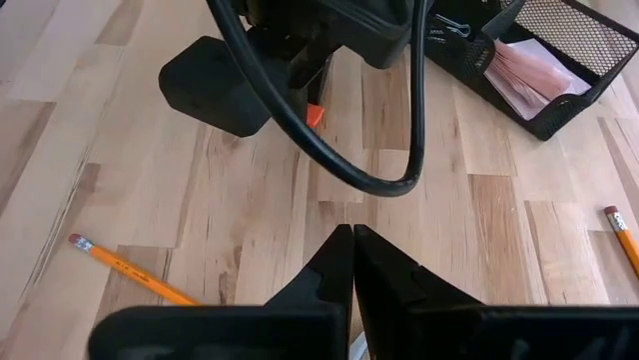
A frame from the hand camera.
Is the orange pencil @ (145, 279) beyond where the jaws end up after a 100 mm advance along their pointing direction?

no

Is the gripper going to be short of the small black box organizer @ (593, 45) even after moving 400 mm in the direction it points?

no

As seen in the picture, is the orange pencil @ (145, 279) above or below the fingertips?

below

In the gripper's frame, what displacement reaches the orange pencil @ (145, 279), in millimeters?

133 mm left, 83 mm down, 84 mm forward

